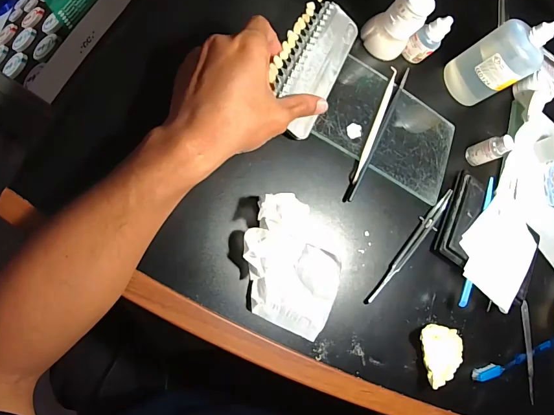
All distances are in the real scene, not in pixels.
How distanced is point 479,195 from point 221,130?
0.938ft

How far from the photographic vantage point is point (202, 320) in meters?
0.305

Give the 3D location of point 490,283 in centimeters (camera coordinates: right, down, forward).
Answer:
(22.3, 8.1, 36.7)

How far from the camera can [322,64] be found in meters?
0.352

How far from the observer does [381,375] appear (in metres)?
0.347

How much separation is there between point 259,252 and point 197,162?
90mm

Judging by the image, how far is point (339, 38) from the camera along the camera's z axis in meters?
0.365

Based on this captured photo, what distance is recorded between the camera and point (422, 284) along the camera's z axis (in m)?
0.374

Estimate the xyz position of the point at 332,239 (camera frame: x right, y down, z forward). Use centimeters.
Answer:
(4.8, 2.8, 33.9)

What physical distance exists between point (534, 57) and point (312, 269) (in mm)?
307

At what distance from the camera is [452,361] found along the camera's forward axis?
0.345 metres

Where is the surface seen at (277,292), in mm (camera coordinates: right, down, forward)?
(1, 70, 324)

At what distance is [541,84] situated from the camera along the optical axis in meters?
0.426

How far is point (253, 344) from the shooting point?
0.315m

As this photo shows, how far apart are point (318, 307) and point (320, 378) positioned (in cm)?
6.4

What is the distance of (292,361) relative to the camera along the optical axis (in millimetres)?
321

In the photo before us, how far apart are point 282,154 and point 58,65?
35.5 centimetres
